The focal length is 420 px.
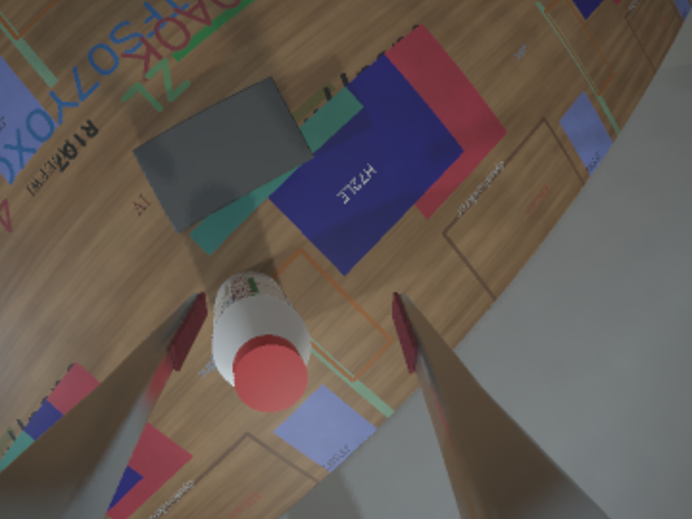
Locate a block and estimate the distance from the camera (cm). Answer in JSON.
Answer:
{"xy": [222, 154], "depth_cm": 22.0}

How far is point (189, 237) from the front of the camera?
257 mm

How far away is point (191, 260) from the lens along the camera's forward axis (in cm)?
25.9

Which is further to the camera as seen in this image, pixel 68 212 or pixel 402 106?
pixel 402 106

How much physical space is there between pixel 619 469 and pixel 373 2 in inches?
21.05

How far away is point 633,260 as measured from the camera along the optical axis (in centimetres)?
58.4

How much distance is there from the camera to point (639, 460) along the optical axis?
36.3 cm

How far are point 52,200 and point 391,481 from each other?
62.9cm

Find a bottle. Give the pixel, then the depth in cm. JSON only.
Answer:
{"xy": [266, 354], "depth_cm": 15.9}

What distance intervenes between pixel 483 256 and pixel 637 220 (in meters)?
0.53

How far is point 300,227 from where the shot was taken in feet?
0.91

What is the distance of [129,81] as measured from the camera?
230mm

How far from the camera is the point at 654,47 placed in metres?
0.36

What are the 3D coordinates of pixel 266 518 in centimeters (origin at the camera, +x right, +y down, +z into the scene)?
(-6.5, 21.6, 30.1)

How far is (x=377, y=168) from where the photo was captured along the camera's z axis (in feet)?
0.94

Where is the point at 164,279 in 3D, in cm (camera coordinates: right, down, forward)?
(-11.8, 1.3, 25.6)

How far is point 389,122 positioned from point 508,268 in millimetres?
154
